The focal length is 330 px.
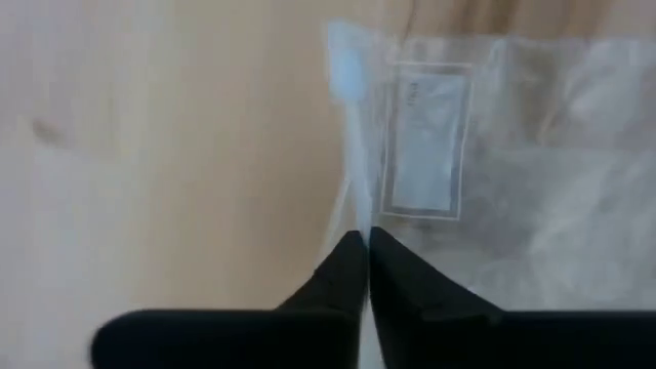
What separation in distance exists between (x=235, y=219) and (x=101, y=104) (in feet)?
0.235

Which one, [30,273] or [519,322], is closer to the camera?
[519,322]

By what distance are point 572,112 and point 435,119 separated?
0.047 m

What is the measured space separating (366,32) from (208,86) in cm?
6.3

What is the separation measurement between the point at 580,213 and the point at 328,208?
0.299 ft

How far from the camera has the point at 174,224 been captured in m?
0.137

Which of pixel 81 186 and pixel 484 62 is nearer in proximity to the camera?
pixel 484 62

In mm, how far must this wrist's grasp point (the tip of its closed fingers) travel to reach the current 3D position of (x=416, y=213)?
28

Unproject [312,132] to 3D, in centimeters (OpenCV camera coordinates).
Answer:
(-0.7, -2.1, 12.6)

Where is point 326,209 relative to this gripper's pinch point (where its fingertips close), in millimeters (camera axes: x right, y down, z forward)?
(-12, -11, 20)

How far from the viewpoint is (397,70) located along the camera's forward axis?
119 mm

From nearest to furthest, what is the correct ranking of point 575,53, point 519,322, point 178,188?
point 519,322, point 575,53, point 178,188

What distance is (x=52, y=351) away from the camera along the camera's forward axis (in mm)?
153

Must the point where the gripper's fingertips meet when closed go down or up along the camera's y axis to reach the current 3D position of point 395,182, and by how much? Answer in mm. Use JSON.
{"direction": "up", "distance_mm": 21}

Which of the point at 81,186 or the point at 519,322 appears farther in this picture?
the point at 81,186

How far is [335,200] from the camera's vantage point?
129 mm

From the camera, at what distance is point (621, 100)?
0.113 meters

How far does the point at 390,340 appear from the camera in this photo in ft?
0.249

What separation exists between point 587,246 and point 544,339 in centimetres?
11.0

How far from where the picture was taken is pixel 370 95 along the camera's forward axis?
12.1cm

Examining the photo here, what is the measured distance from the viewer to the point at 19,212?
0.144 m

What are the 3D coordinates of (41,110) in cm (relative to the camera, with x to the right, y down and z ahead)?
(-12.0, -3.2, 13.6)

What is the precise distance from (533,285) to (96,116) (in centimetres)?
18.4

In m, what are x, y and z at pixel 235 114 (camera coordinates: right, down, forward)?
(-0.037, -0.028, 0.128)

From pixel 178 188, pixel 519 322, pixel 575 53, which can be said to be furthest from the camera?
pixel 178 188

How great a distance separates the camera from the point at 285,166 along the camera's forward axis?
5.08 inches

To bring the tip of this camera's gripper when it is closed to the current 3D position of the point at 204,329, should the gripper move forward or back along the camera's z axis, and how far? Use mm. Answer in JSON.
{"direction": "back", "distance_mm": 76}
